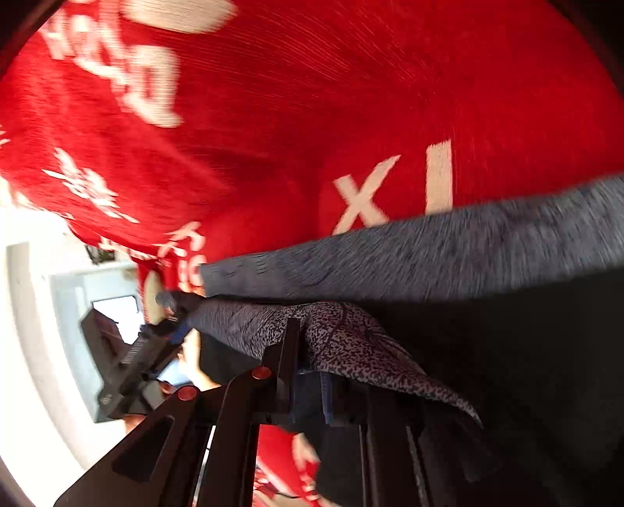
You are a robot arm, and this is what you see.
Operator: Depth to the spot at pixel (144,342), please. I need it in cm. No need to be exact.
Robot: 21 cm
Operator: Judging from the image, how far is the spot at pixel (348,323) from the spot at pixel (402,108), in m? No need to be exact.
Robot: 0.13 m
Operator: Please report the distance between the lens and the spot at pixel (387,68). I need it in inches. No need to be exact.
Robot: 3 in
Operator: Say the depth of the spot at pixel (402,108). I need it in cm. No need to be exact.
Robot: 11 cm
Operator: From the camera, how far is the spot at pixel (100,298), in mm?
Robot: 2778 mm
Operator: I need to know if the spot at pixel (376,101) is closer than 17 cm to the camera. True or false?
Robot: true
